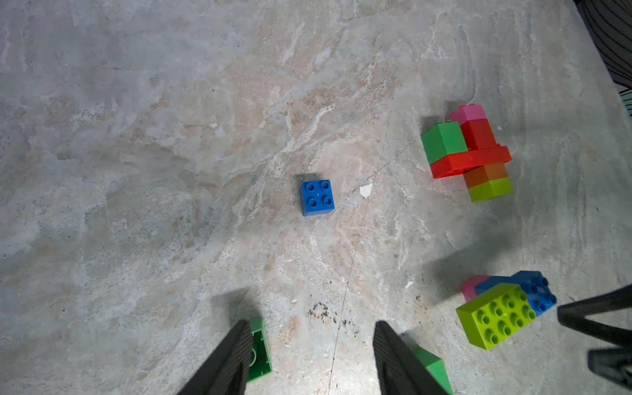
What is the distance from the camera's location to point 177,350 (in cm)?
20.0

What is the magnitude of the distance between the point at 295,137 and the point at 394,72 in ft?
0.60

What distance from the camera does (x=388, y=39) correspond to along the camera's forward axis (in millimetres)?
334

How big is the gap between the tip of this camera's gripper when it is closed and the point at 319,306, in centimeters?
14.6

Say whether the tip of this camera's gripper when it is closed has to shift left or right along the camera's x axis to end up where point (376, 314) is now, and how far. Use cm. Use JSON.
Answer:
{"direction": "right", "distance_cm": 7.0}

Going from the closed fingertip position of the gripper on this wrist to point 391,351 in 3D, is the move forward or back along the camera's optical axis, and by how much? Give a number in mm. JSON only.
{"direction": "back", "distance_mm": 22}

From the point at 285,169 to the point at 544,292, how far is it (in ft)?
0.95

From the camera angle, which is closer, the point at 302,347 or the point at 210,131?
the point at 302,347

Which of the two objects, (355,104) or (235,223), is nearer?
(235,223)

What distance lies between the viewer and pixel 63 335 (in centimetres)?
18.8

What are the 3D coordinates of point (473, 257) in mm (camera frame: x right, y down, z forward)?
(202, 66, 278)

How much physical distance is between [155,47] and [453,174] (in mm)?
402

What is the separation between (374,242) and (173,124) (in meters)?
0.26

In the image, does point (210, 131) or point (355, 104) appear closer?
point (210, 131)

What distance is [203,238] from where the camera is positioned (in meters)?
0.23

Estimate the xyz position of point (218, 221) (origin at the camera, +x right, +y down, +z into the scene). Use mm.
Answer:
(-98, 20, 232)

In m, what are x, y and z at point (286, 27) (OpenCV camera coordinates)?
(-0.035, -0.224, 0.304)

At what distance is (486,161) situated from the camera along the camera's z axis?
0.28 m

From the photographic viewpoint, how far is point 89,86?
0.782 feet

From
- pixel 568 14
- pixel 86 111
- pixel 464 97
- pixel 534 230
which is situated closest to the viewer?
pixel 86 111

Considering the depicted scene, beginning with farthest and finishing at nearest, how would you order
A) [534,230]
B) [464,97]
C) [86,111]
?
[464,97]
[534,230]
[86,111]

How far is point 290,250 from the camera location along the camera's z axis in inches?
9.40

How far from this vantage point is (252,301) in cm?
22.1

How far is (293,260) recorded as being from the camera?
237 millimetres

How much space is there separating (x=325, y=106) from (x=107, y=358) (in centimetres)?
32.4

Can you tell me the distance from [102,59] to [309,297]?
33.6 cm

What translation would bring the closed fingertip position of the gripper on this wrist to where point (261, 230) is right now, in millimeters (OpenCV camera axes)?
(-54, -21, 142)
